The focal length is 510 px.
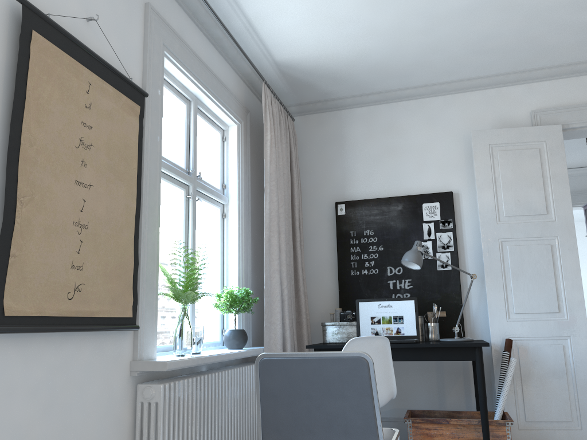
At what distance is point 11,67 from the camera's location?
174 centimetres

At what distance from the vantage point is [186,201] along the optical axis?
3079 millimetres

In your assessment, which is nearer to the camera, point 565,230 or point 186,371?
point 186,371

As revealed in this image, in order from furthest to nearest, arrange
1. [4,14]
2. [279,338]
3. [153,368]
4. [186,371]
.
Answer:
[279,338]
[186,371]
[153,368]
[4,14]

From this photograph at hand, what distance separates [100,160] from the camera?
210 cm

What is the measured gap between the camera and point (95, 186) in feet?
6.73

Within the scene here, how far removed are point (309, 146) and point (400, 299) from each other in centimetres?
162

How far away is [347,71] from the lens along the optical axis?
3940mm

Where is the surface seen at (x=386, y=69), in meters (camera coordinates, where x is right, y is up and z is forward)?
(0.72, 1.24, 3.93)

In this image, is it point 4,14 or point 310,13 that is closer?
point 4,14

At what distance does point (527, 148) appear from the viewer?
3.87 m

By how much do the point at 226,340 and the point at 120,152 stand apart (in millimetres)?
1444

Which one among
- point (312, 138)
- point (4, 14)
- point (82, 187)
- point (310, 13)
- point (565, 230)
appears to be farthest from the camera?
point (312, 138)

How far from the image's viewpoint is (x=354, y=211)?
13.9ft

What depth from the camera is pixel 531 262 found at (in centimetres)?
371

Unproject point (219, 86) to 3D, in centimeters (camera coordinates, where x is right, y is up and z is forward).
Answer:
(-50, 96, 340)

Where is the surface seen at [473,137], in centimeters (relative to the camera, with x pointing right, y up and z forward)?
(139, 71, 393)

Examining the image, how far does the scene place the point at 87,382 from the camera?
198 cm

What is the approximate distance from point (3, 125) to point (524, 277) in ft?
11.1

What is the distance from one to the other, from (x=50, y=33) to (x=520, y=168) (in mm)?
3288

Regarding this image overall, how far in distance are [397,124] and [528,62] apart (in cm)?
107

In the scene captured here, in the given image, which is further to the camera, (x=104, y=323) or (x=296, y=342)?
(x=296, y=342)

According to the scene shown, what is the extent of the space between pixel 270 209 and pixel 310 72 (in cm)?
116
